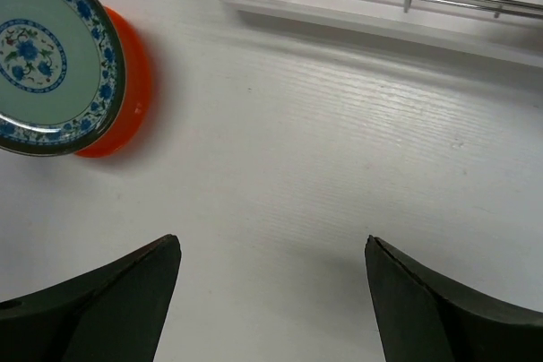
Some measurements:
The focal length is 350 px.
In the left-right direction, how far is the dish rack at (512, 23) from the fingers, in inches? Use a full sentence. Taken left-right from the claw, the dish rack at (512, 23) is located 6.5 in to the right.
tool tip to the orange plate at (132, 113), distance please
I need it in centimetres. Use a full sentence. Measured from the fingertips, the orange plate at (132, 113) is 25.8 cm away.
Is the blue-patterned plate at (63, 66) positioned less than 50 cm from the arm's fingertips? Yes
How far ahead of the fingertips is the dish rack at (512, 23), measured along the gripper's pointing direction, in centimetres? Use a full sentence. The axial distance from the jaws to the dish rack at (512, 23) is 17.4 cm.
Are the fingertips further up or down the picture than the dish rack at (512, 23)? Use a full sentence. The fingertips are further down in the picture.
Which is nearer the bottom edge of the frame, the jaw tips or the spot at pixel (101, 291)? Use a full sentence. The spot at pixel (101, 291) is closer to the bottom edge than the jaw tips.
